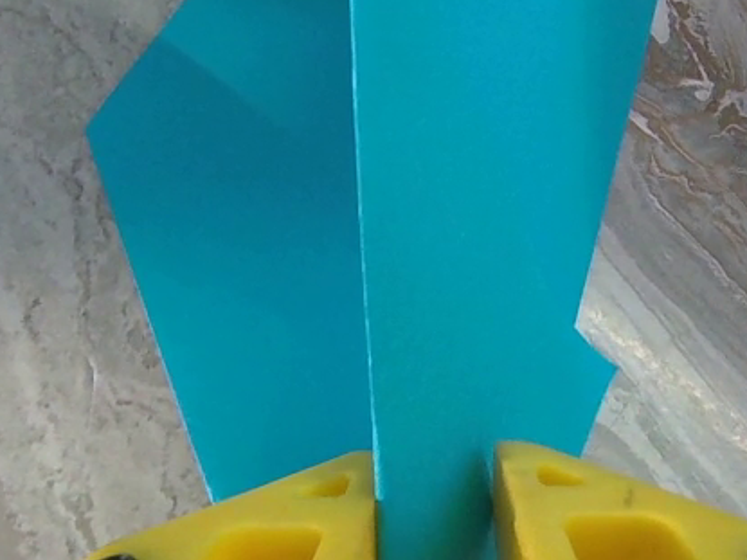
The sideways correction needed to align the end effector with the paper located at (472, 143) is 0.4cm right.
To be level with the paper located at (472, 143), the gripper must still advance 2.7cm.
In the eye-in-hand camera, the up/down gap between the gripper's aim and the paper located at (472, 143) is 3.8cm up.
